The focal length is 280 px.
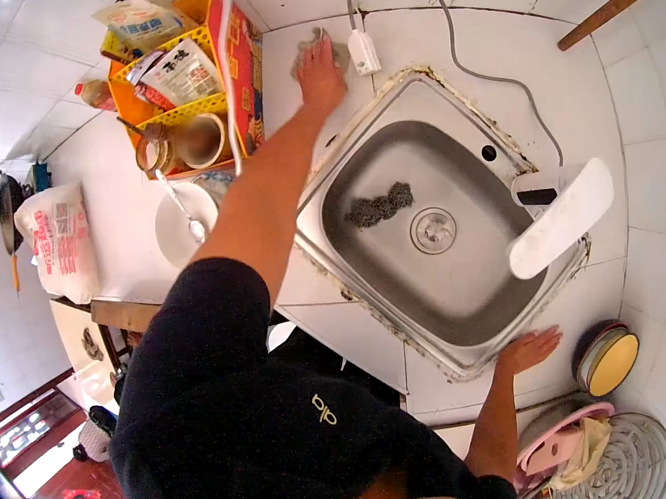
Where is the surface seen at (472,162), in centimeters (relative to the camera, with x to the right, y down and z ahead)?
(31.1, -19.3, 55.5)

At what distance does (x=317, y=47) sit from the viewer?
0.440m

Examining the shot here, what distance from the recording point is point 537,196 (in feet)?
1.349

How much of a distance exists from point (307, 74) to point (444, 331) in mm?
630

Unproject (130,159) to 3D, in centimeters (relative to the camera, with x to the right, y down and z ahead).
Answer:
(-54.4, -22.5, 58.2)

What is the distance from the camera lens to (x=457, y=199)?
2.040 feet

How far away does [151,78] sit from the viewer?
0.337 metres

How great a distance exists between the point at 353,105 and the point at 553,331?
0.649 metres

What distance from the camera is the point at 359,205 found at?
652 millimetres

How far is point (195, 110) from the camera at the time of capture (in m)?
0.413

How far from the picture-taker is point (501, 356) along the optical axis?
0.505m

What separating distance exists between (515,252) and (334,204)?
0.447 meters

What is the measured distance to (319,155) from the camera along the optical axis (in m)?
0.510

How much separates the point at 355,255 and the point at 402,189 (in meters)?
0.185

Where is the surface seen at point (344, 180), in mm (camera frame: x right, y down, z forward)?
(25, -155, 619)

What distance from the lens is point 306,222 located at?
0.547 metres
